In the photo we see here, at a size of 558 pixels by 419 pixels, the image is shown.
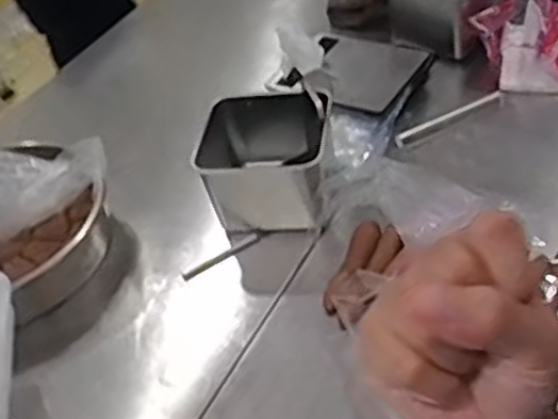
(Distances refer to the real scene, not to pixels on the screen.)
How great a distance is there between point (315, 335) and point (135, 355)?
0.728 feet

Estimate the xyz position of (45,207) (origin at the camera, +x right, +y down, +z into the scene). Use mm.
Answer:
(-310, -3, 1064)

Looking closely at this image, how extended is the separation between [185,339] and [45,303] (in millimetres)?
250

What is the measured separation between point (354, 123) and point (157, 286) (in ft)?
1.247

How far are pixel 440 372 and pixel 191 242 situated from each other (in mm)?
838

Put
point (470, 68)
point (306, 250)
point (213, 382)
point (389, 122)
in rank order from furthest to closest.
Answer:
point (470, 68), point (389, 122), point (306, 250), point (213, 382)

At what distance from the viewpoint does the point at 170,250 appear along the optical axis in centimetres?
107.7

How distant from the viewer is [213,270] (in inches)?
41.10

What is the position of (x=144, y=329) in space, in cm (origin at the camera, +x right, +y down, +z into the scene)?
(-16.6, 15.0, 97.3)

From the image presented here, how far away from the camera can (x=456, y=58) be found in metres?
1.303

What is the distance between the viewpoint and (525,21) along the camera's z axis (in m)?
1.213

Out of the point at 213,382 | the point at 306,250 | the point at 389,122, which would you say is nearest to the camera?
the point at 213,382

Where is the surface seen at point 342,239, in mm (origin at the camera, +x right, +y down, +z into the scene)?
(89, 42, 1058)

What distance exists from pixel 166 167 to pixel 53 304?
0.255 m

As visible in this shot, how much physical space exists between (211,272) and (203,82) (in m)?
0.780

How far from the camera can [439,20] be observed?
126.2 cm

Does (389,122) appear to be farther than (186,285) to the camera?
Yes

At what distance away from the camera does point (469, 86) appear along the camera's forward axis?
1.288 metres

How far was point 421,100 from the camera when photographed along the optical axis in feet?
4.140

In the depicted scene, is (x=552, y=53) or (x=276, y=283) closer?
(x=276, y=283)

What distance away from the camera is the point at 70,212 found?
3.663 feet

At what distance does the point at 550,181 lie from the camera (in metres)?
1.070
